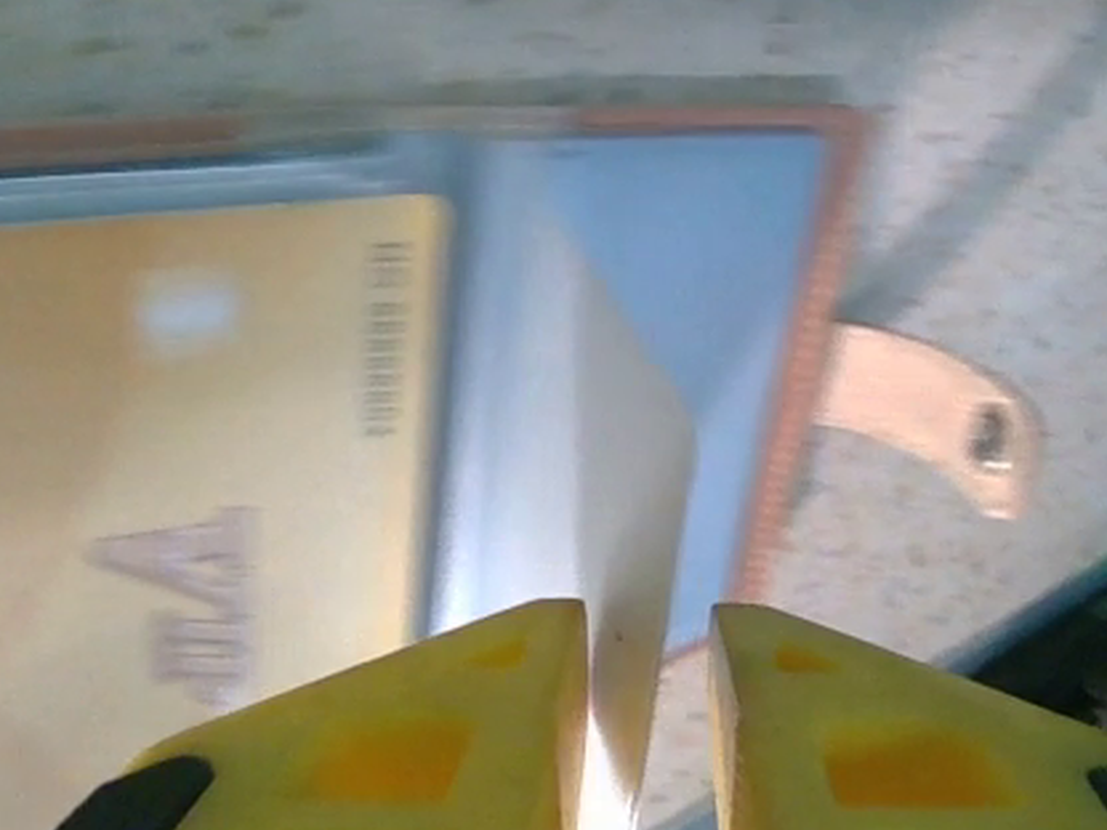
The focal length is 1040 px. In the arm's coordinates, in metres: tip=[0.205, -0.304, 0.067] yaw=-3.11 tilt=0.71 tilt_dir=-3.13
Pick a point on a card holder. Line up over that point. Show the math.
Card holder: pixel (815, 307)
Spot straight below the gripper: (400, 428)
Gap right in the picture ≈ 0.087 m
Gap up in the picture ≈ -0.019 m (as if seen from straight overhead; perspective puts the point's pixel above the landing spot)
Picture right, in the arm's axes = (cos(yaw), sin(yaw)) = (cos(-3.11), sin(-3.11)) = (-1.000, -0.032)
Picture up, in the arm's axes = (-sin(yaw), cos(yaw)) = (0.032, -1.000)
Move = gap right * picture right + gap up * picture up = 0.087 * (-1.000, -0.032) + (-0.019) * (0.032, -1.000) = (-0.088, 0.016) m
Target = tip + move = (0.205, -0.304) + (-0.088, 0.016) = (0.117, -0.288) m
Length of the move = sqrt((-0.088)^2 + 0.016^2) = 0.089 m
Lined up already (within 0.02 m)? 0.089 >= 0.02, so no
